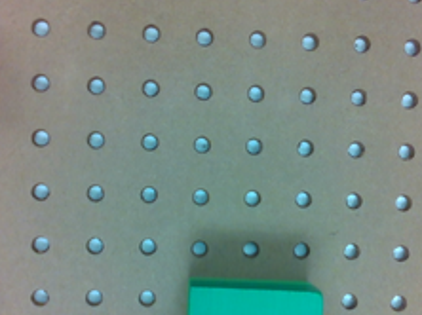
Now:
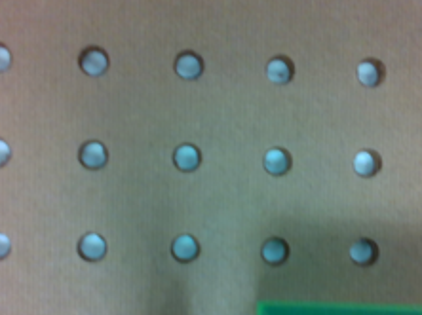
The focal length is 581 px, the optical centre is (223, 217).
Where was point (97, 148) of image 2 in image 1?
[98, 189]
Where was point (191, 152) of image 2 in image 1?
[151, 191]
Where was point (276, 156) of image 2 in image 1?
[201, 193]
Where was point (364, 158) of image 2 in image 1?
[251, 195]
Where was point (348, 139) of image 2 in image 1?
[242, 184]
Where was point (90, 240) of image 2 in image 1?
[93, 241]
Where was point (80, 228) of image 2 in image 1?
[88, 234]
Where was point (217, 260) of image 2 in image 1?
[166, 253]
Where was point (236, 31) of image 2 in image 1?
[177, 123]
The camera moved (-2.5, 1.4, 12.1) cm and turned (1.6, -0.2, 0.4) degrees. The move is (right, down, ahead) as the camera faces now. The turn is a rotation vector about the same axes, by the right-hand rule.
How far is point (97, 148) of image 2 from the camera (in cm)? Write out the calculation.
In image 1: (98, 189)
Lens distortion: small
Corrected for the turn = (98, 189) rotated by (-1.6, 0.2, -0.4) degrees = (100, 206)
Shift in y = 206 - 148 = 58 px
Pixels from centre = 206 - 217 = -11 px
Depth = (focal length * move down - pixels from centre * move ahead) / shift = (581 * 1.4 - (-11) * 12.1) / 58 = (813.4 - (-133.1)) / 58 = 946.5 / 58 = 16.3 cm
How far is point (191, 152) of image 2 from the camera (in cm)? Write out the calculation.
In image 1: (151, 191)
Lens distortion: small
Corrected for the turn = (151, 191) rotated by (-1.6, 0.2, -0.4) degrees = (153, 208)
Shift in y = 208 - 152 = 56 px
Pixels from centre = 208 - 217 = -9 px
Depth = (focal length * move down - pixels from centre * move ahead) / shift = (581 * 1.4 - (-9) * 12.1) / 56 = (813.4 - (-108.9)) / 56 = 922.3 / 56 = 16.5 cm
